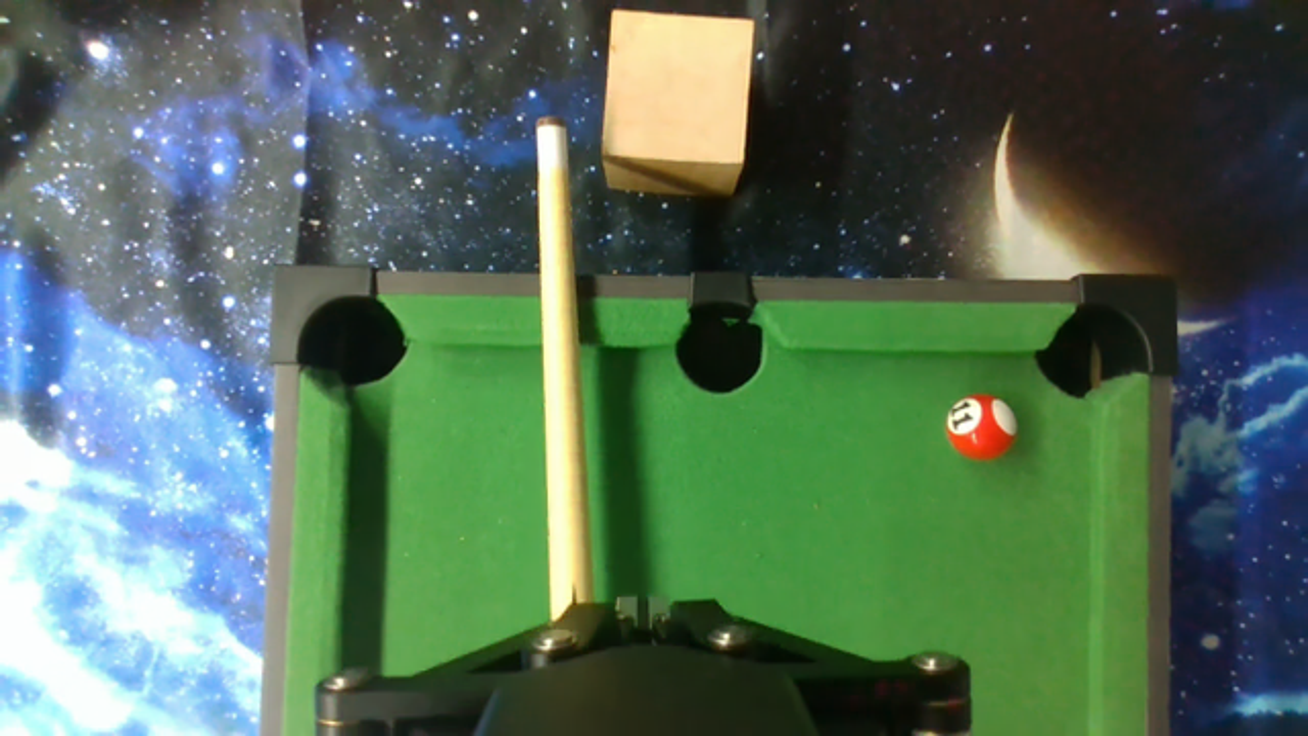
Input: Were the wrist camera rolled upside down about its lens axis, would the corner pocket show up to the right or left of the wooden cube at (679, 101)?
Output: left
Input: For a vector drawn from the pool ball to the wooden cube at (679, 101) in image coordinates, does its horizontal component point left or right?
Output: left
